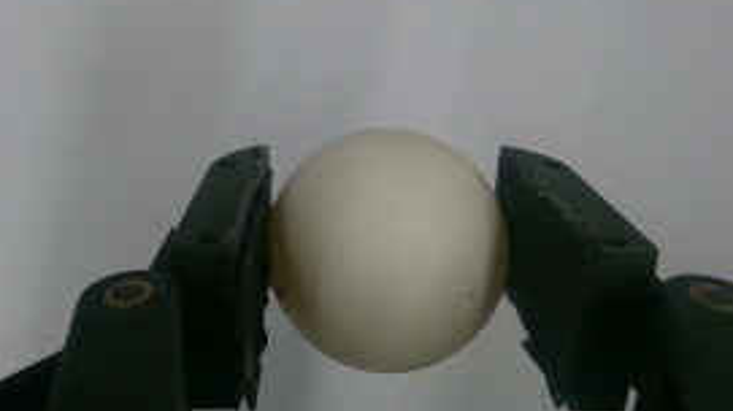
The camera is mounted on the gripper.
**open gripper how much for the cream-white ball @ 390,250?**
around 1.3 inches

